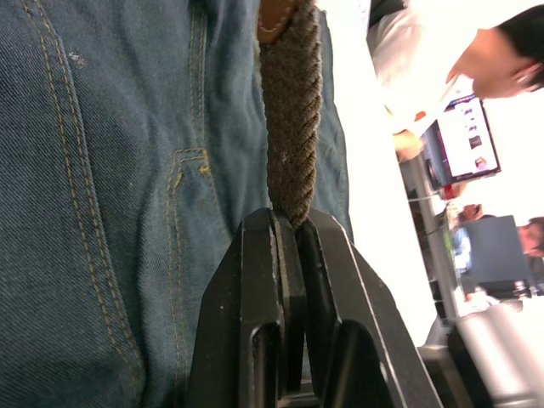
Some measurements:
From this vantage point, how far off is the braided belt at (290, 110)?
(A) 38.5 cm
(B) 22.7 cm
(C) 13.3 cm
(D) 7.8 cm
D
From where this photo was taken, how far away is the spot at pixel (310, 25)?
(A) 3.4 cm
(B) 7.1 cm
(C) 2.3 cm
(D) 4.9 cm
B
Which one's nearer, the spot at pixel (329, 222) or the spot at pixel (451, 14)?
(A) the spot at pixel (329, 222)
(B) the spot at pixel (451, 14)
A
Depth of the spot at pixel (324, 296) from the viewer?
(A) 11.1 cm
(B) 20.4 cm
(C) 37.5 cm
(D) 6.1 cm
D
